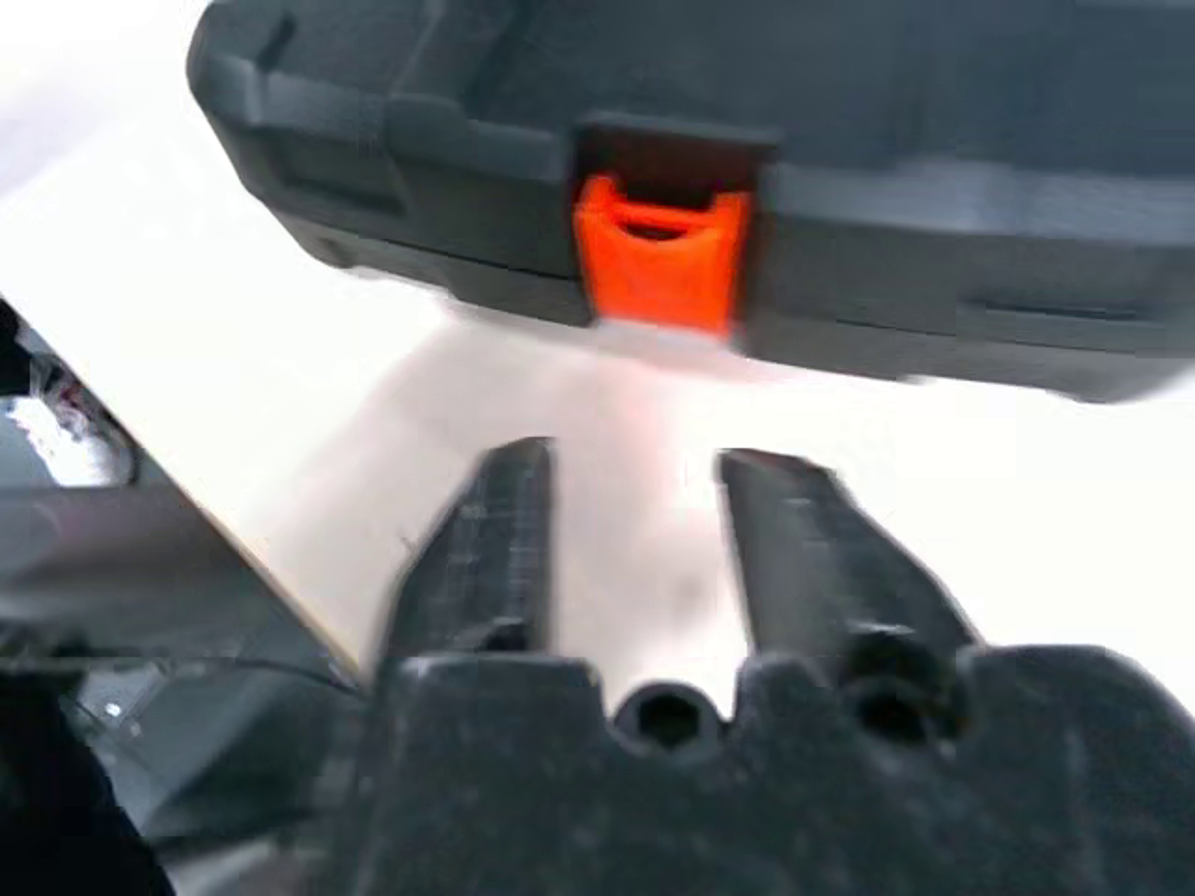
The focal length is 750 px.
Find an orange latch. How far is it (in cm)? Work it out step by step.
Position in the image: (661, 266)
Edge pixels: (579, 241), (736, 265)
Span in pixels = √((736 − 579)² + (265 − 241)²) = 159 px
Real span ≈ 2.8 cm
Distance from the camera = focal length × real span / span in pixels = 750 × 2.8 / 159 = 13.2 cm
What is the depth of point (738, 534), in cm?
12.0
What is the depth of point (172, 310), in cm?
20.1
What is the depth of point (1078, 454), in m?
0.15
